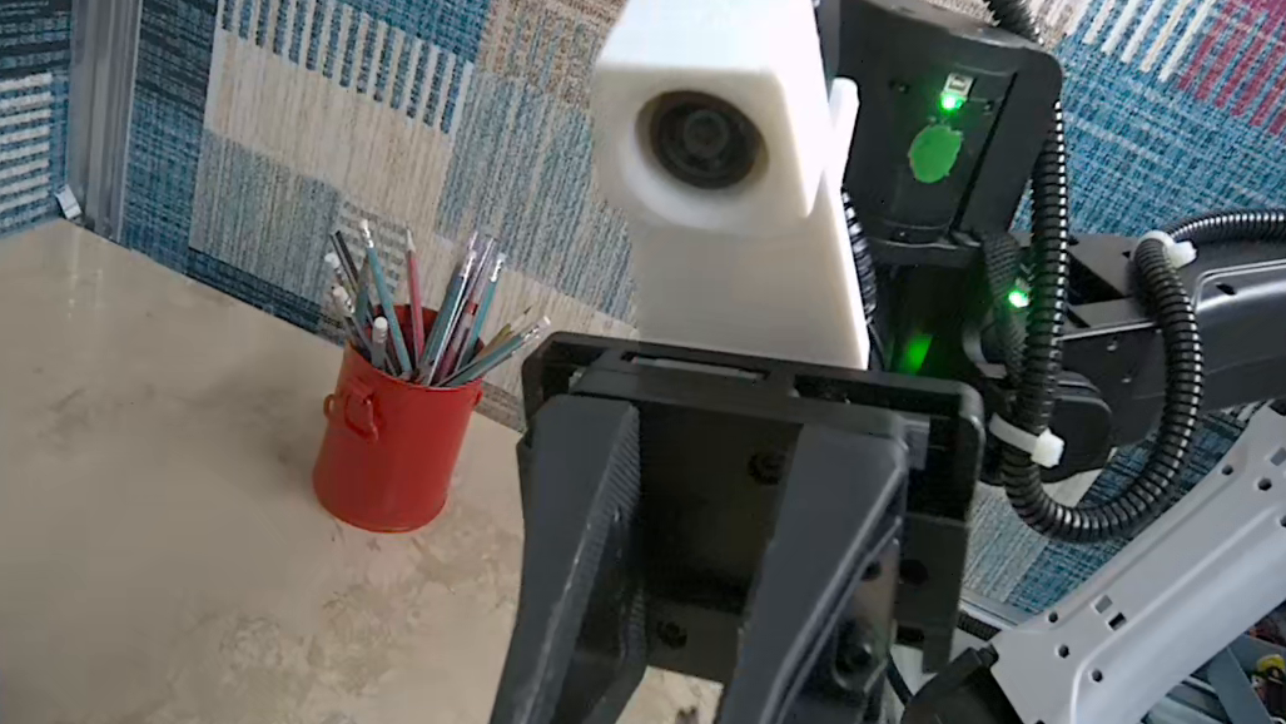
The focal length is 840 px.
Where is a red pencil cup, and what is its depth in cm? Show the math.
Location: (391, 449)
Endpoints: (327, 424), (454, 466)
Size in pixels = √((454 − 327)² + (466 − 424)²) = 134 px
Actual size ≈ 8.4 cm
Distance from the camera = focal length × actual size / size in pixels = 840 × 8.4 / 134 = 52.7 cm
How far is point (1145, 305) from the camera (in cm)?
29.2
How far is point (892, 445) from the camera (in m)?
0.158
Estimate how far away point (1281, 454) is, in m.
0.400
